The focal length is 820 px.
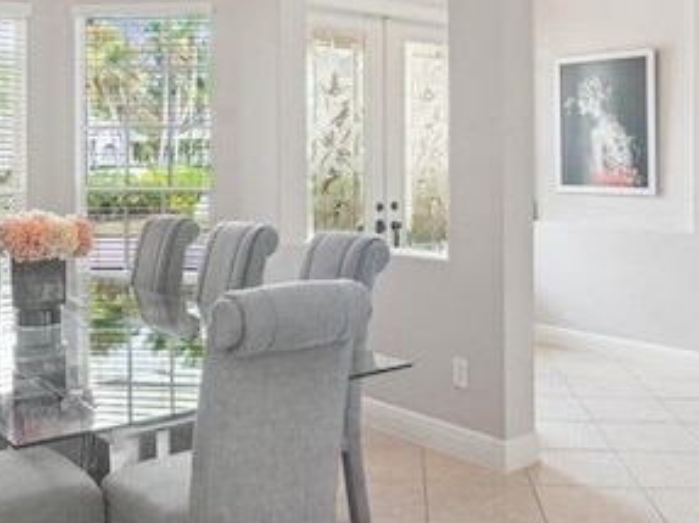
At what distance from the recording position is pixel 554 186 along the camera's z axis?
5981 mm

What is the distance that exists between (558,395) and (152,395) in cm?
301

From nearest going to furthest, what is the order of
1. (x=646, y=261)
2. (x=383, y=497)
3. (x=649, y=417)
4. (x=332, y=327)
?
1. (x=332, y=327)
2. (x=383, y=497)
3. (x=649, y=417)
4. (x=646, y=261)

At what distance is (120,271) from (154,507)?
3158 mm

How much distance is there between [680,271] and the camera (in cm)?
522

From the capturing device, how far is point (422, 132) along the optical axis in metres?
5.77

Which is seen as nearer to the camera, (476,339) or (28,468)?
(28,468)

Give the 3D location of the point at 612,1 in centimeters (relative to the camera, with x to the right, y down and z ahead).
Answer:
(179, -178, 549)

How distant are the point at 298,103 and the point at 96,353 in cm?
242

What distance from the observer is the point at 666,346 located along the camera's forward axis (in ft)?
17.5

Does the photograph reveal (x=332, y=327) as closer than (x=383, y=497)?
Yes

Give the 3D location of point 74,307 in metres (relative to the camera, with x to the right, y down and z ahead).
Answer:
(-1.14, 0.19, 3.41)

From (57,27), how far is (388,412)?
3005mm

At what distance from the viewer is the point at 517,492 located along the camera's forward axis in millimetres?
3399

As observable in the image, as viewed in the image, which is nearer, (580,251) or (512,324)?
(512,324)

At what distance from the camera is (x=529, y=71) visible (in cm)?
355

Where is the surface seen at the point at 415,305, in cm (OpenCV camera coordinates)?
(32, 20, 401)

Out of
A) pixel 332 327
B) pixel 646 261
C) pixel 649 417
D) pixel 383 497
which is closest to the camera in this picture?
pixel 332 327

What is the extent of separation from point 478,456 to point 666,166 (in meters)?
2.64

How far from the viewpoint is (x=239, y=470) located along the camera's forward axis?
1.94m

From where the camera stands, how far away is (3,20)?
185 inches

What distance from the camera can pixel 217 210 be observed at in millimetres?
4958

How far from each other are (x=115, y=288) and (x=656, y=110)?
11.7ft
